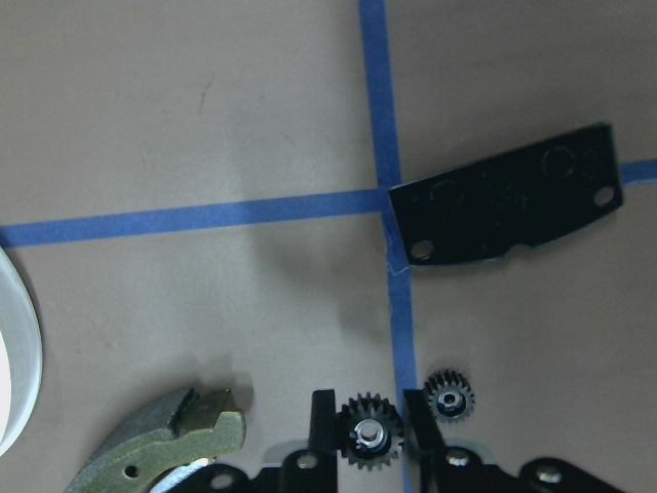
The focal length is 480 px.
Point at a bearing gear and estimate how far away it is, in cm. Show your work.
Position in the image: (371, 428)
Opposite edges: (370, 393), (370, 469)
Size in the image = 469 - 393 = 76 px
True size ≈ 2.3 cm
Distance = focal length × true size / size in the image = 480 × 2.3 / 76 = 14.5 cm
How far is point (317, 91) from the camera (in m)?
0.190
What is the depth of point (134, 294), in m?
0.210
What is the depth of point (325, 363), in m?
0.217
